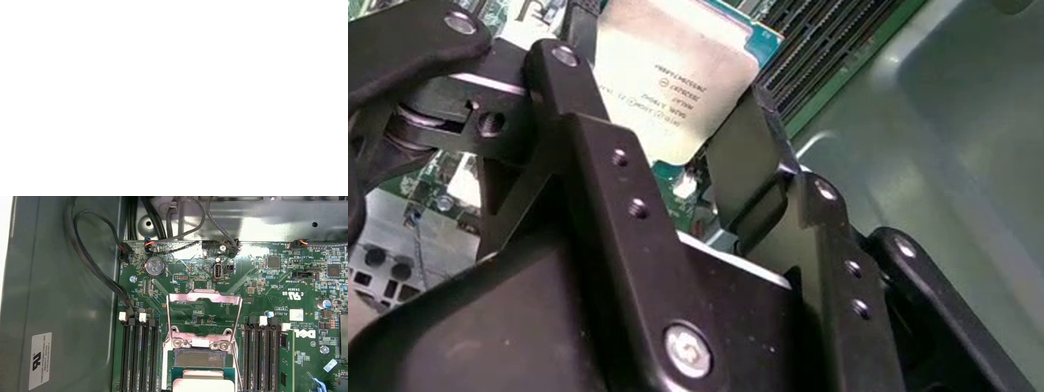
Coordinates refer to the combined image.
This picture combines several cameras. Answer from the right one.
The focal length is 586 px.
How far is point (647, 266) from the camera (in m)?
0.072
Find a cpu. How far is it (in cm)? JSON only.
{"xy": [681, 77], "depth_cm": 14.7}
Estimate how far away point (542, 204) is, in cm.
9.5
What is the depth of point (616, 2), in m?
0.140
